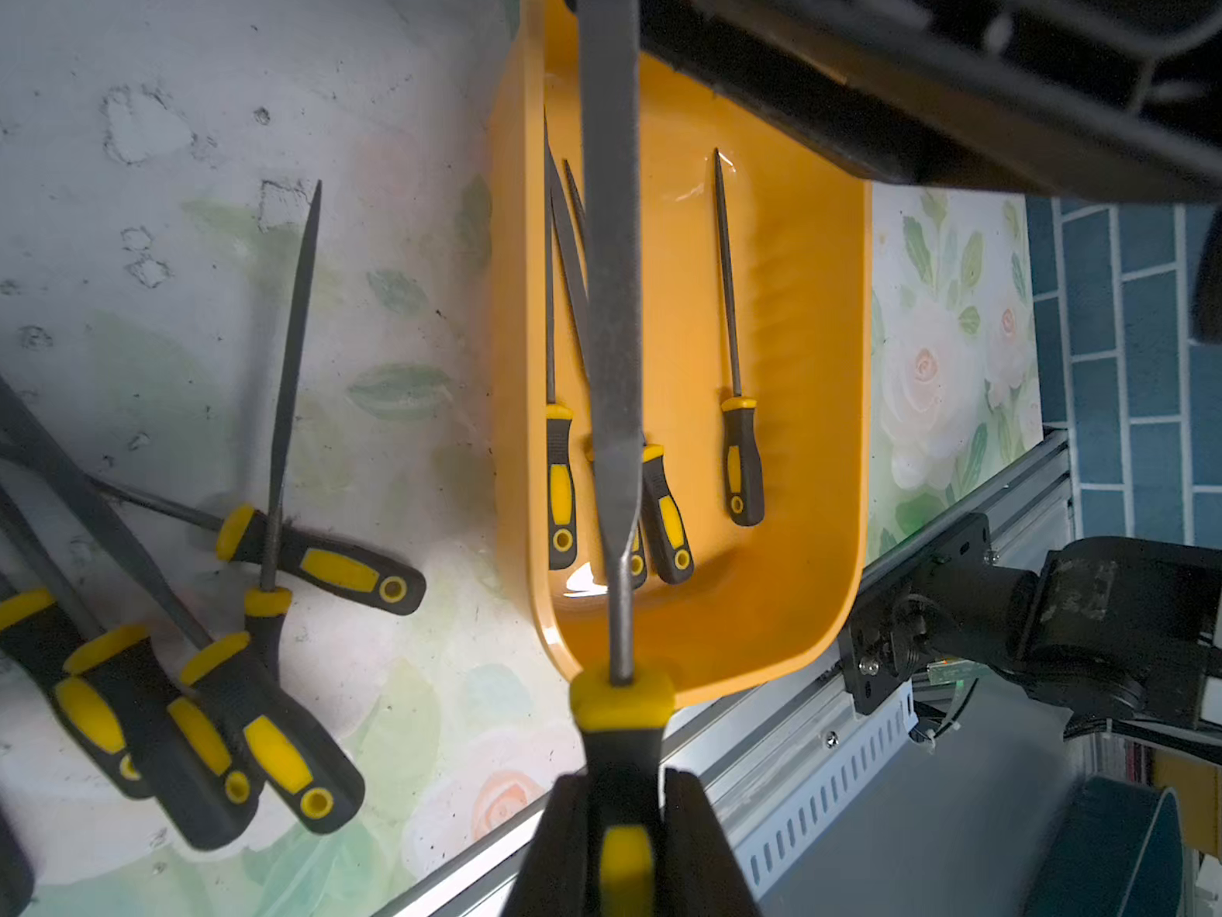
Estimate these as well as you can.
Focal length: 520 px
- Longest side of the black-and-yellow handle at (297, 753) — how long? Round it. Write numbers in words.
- six centimetres
